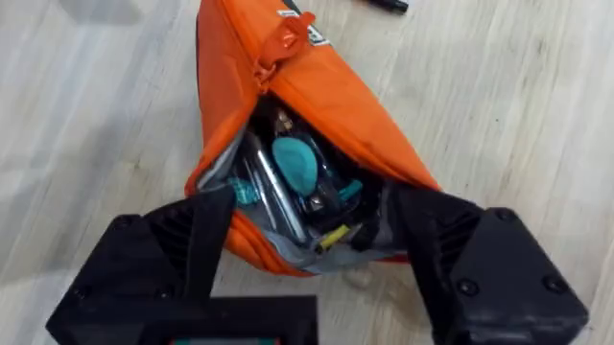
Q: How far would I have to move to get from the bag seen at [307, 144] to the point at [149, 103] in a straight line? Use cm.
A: 14.5
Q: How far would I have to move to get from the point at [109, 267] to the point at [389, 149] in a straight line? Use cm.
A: 14.0
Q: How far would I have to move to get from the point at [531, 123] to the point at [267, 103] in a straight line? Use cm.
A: 19.5
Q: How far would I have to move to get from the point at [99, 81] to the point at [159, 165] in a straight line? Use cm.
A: 8.9
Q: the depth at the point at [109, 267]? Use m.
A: 0.139
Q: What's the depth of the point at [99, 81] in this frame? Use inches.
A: 11.3
